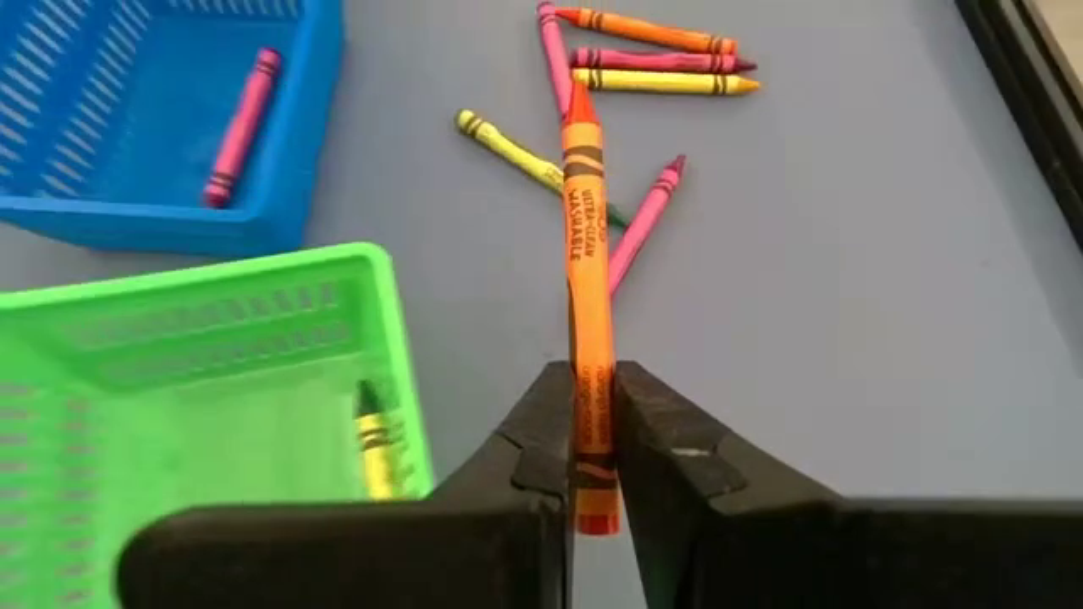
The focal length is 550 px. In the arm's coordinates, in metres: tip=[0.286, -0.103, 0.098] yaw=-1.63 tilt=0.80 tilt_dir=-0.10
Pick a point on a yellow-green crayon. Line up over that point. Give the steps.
Yellow-green crayon: pixel (476, 127)
Going straight down, the gripper lands at: (555, 470)
Gap right in the image ≈ -0.036 m
Gap up in the image ≈ 0.145 m
Image right, in the arm's axes = (cos(yaw), sin(yaw)) = (cos(-1.63), sin(-1.63)) = (-0.059, -0.998)
Image up, in the arm's axes = (-sin(yaw), cos(yaw)) = (0.998, -0.059)
Move = gap right * image right + gap up * image up = -0.036 * (-0.059, -0.998) + 0.145 * (0.998, -0.059) = (0.147, 0.027) m
New position = tip + move = (0.286, -0.103) + (0.147, 0.027) = (0.433, -0.076) m
Length of the move = sqrt(0.147^2 + 0.027^2) = 0.149 m
Lined up before moving (within 0.02 m)? 0.149 >= 0.02, so no
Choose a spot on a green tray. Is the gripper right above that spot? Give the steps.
Green tray: pixel (181, 373)
Going straight down, the gripper lands at: (555, 470)
Gap right in the image ≈ -0.139 m
Gap up in the image ≈ 0.033 m
Image right, in the arm's axes = (cos(yaw), sin(yaw)) = (cos(-1.63), sin(-1.63)) = (-0.059, -0.998)
Image up, in the arm's axes = (-sin(yaw), cos(yaw)) = (0.998, -0.059)
Move = gap right * image right + gap up * image up = -0.139 * (-0.059, -0.998) + 0.033 * (0.998, -0.059) = (0.041, 0.137) m
New position = tip + move = (0.286, -0.103) + (0.041, 0.137) = (0.327, 0.034) m
Length of the move = sqrt(0.041^2 + 0.137^2) = 0.143 m
Lined up (within 0.02 m)? 0.143 >= 0.02, so no
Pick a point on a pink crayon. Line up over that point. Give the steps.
Pink crayon: pixel (242, 129)
Going straight down, the gripper lands at: (555, 470)
Gap right in the image ≈ -0.134 m
Gap up in the image ≈ 0.136 m
Image right, in the arm's axes = (cos(yaw), sin(yaw)) = (cos(-1.63), sin(-1.63)) = (-0.059, -0.998)
Image up, in the arm's axes = (-sin(yaw), cos(yaw)) = (0.998, -0.059)
Move = gap right * image right + gap up * image up = -0.134 * (-0.059, -0.998) + 0.136 * (0.998, -0.059) = (0.144, 0.126) m
New position = tip + move = (0.286, -0.103) + (0.144, 0.126) = (0.430, 0.023) m
Length of the move = sqrt(0.144^2 + 0.126^2) = 0.191 m
Lined up before moving (within 0.02 m)? 0.191 >= 0.02, so no
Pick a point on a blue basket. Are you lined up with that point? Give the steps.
Blue basket: pixel (126, 70)
Going straight down, the gripper lands at: (555, 470)
Gap right in the image ≈ -0.192 m
Gap up in the image ≈ 0.167 m
Image right, in the arm's axes = (cos(yaw), sin(yaw)) = (cos(-1.63), sin(-1.63)) = (-0.059, -0.998)
Image up, in the arm's axes = (-sin(yaw), cos(yaw)) = (0.998, -0.059)
Move = gap right * image right + gap up * image up = -0.192 * (-0.059, -0.998) + 0.167 * (0.998, -0.059) = (0.178, 0.182) m
New position = tip + move = (0.286, -0.103) + (0.178, 0.182) = (0.464, 0.079) m
Length of the move = sqrt(0.178^2 + 0.182^2) = 0.255 m
Lined up (within 0.02 m)? 0.255 >= 0.02, so no
